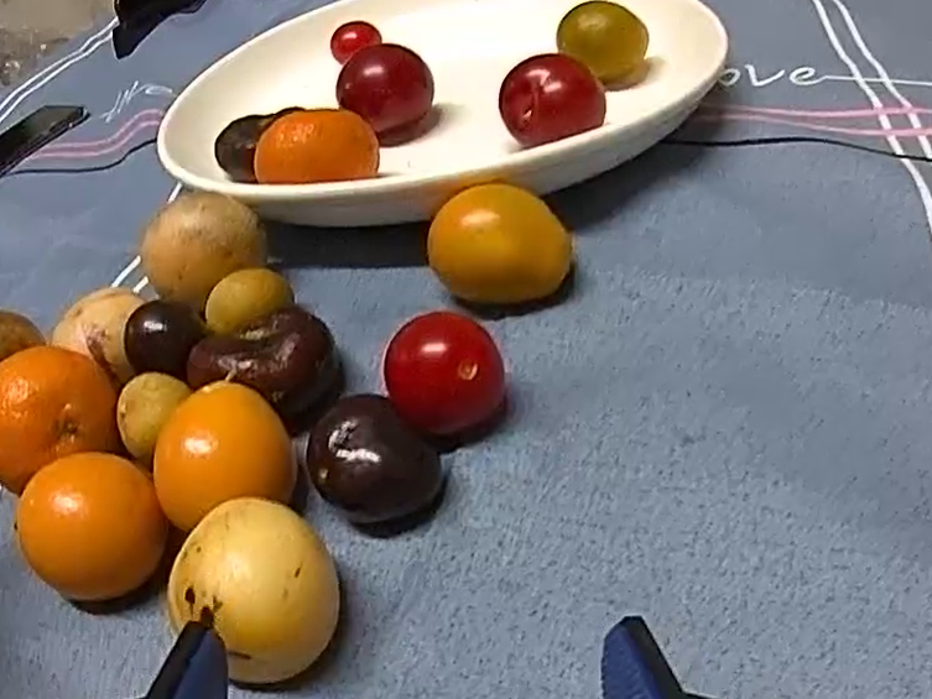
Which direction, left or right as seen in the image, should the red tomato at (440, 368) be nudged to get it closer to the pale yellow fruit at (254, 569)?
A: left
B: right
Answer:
A
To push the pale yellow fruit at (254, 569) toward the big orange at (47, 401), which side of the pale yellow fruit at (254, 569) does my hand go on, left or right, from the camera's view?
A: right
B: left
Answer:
A
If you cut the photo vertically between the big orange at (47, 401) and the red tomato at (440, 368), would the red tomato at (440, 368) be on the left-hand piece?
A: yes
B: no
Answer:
B
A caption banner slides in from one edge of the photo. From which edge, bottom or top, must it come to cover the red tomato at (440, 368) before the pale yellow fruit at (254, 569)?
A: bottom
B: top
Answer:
B
